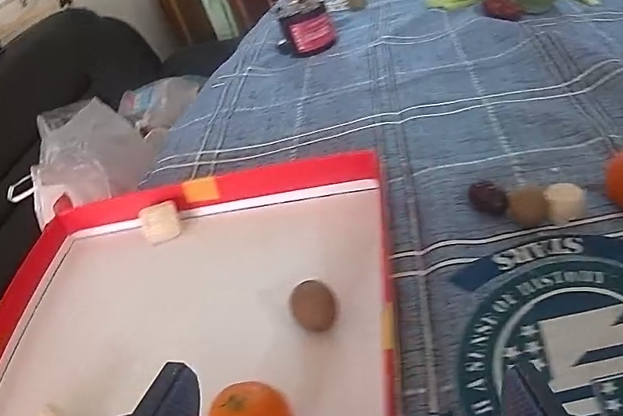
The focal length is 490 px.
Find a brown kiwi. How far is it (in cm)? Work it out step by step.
Pixel: (313, 306)
Opposite edges: (301, 281), (326, 331)
Span in the image = √((326 − 301)² + (331 − 281)²) = 56 px
Actual span ≈ 2.6 cm
Depth = focal length × actual span ÷ span in the image = 490 × 2.6 ÷ 56 = 22.8 cm
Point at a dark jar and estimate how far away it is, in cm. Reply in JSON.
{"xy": [306, 27], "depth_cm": 48.6}
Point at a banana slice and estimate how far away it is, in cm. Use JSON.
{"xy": [564, 204], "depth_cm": 24.4}
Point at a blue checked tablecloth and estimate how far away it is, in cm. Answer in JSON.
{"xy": [513, 86], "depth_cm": 36.2}
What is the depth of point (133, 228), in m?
0.334
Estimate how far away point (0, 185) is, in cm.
85.1
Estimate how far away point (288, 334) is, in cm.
23.8
